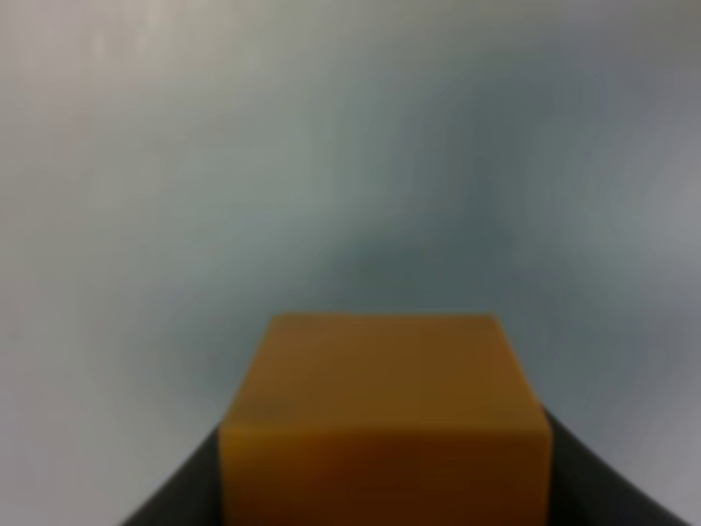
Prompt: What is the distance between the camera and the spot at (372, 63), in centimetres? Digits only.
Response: 16.4

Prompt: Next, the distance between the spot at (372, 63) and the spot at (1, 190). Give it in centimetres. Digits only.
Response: 9.5

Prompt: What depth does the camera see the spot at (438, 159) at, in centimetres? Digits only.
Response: 17.4

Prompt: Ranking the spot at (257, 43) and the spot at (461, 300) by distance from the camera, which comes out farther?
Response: spot at (461, 300)

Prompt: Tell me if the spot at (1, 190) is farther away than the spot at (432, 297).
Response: no

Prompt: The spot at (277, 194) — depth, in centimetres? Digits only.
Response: 17.1

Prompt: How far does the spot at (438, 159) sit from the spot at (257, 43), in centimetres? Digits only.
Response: 5.3

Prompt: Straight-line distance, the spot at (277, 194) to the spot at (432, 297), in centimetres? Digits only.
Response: 5.2

